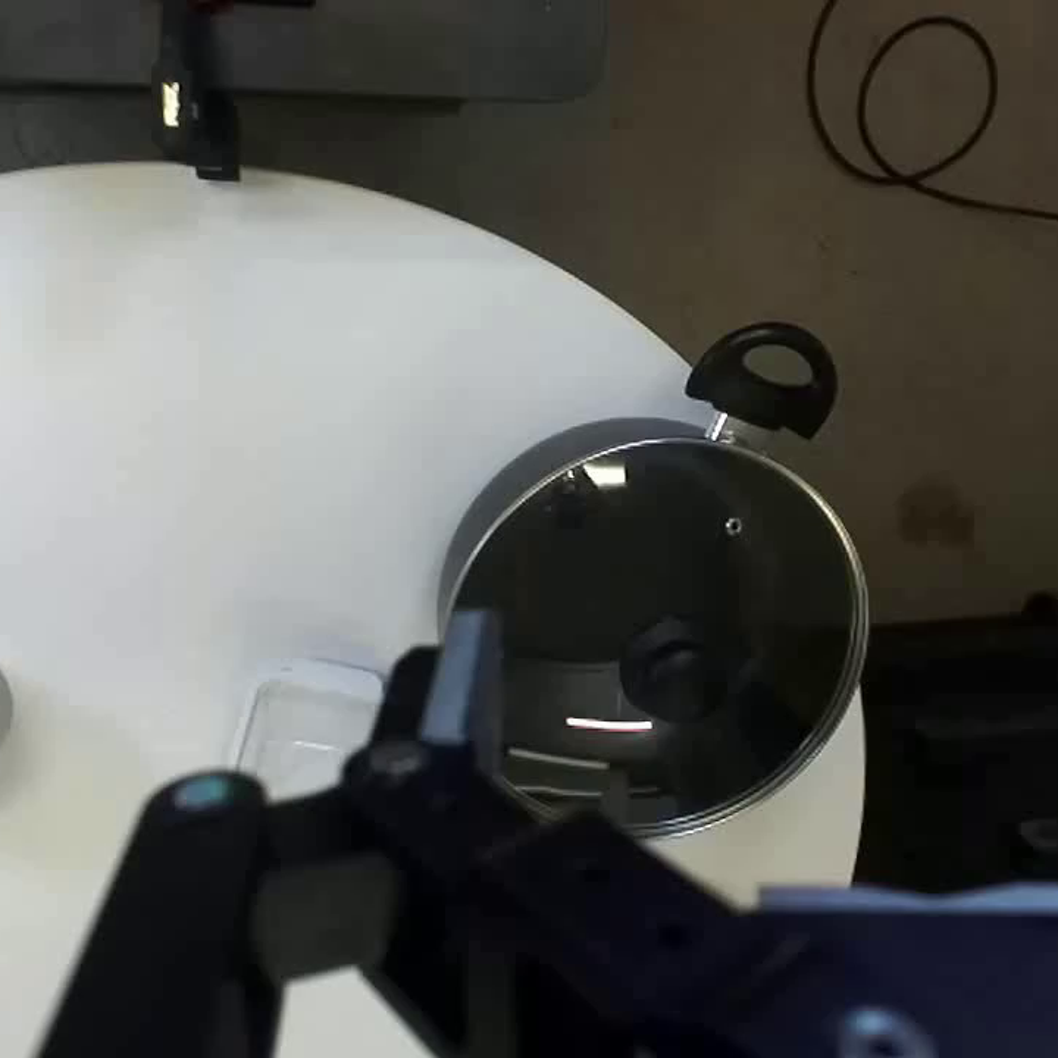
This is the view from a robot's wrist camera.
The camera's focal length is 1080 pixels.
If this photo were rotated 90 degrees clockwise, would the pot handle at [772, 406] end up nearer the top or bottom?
bottom

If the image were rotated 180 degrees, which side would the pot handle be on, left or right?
left

